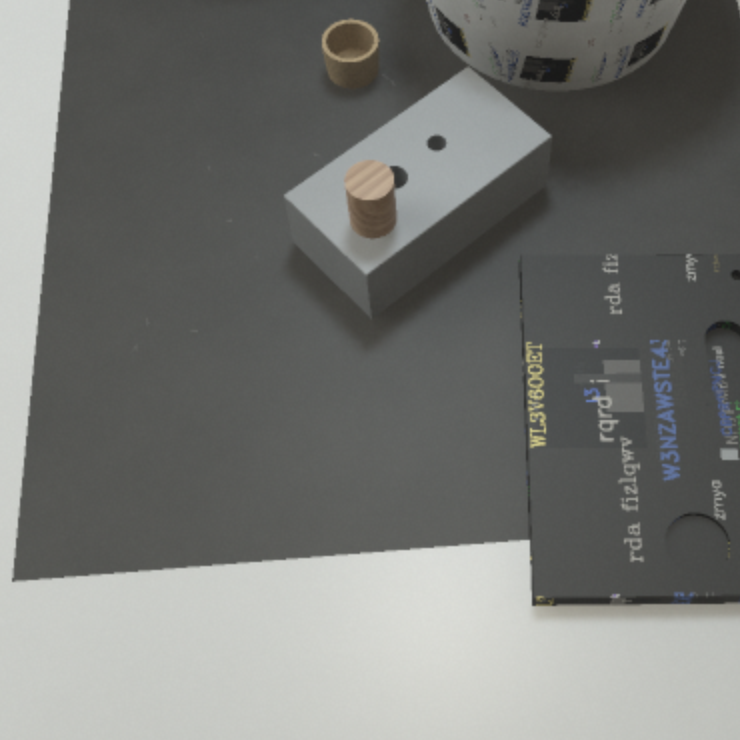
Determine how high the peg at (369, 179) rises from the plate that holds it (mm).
35
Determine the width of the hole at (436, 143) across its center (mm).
11
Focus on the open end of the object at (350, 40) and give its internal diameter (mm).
30
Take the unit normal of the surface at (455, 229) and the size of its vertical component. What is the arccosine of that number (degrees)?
90
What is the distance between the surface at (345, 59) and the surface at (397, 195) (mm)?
124
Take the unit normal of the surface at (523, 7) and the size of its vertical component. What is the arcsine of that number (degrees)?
8
